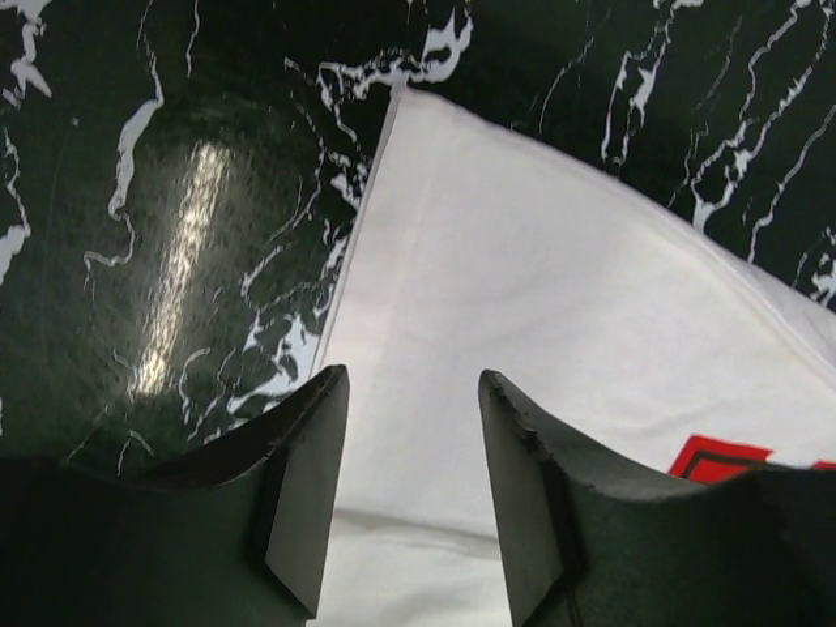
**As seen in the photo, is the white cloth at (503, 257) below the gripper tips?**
No.

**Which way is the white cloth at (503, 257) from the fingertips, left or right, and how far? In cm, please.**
Right 4.0 centimetres.

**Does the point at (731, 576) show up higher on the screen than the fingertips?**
No.

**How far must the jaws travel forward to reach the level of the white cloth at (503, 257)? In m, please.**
0.093 metres.

